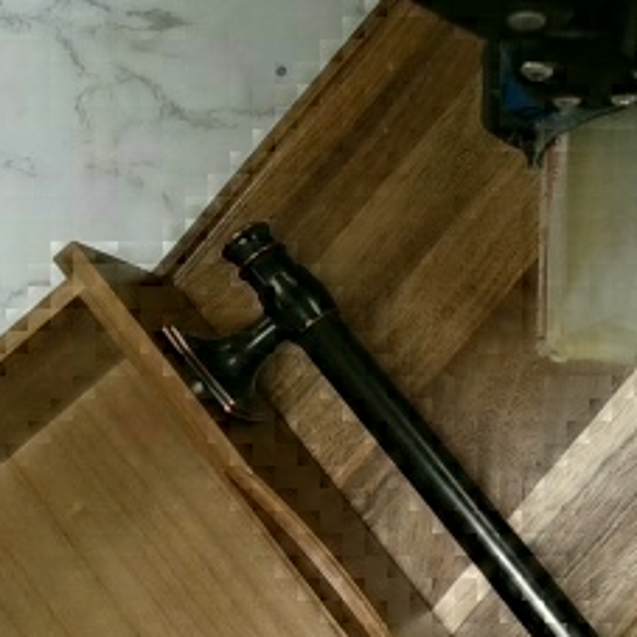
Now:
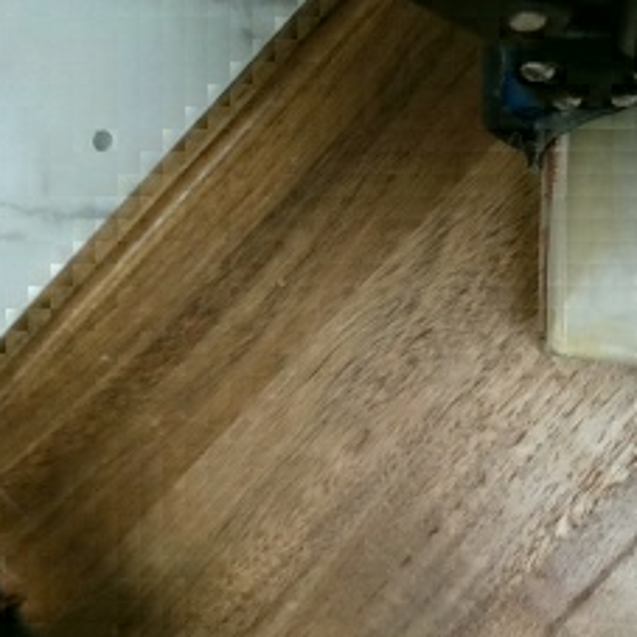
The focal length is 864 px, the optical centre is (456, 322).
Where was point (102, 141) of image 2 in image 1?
[281, 72]
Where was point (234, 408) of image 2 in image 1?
[363, 198]
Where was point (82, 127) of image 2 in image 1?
[270, 65]
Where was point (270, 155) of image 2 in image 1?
[377, 67]
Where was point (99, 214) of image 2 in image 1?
[281, 111]
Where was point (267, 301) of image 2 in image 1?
[379, 142]
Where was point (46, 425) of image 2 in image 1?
[262, 215]
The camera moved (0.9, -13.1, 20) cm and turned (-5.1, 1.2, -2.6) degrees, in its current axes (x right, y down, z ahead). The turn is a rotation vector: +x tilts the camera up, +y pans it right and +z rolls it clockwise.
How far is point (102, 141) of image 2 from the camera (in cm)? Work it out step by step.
Same point in image 1: (281, 72)
Lens distortion: small
With the camera's turn undone = (281, 72) rotated by (5.1, -1.2, 2.6) degrees = (270, -24)
Parallax in x = 270 - 102 = 168 px
Pixels from centre = 270 - 456 = -186 px
Depth = (focal length * move right - pixels from centre * move ahead) / parallax = (864 * 0.9 - (-186) * 20) / 168 = (777.6 - (-3720)) / 168 = 4497.6 / 168 = 26.8 cm
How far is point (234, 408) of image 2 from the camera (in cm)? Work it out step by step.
Same point in image 1: (363, 198)
Lens distortion: small
With the camera's turn undone = (363, 198) rotated by (5.1, -1.2, 2.6) degrees = (350, 113)
Parallax in y = 113 - 408 = -295 px
Pixels from centre = 113 - 322 = -209 px
Depth = (focal length * move down - pixels from centre * move ahead) / parallax = (864 * (-13.1) - (-209) * 20) / (-295) = (-11318.4 - (-4180)) / (-295) = -7138.4 / (-295) = 24.2 cm
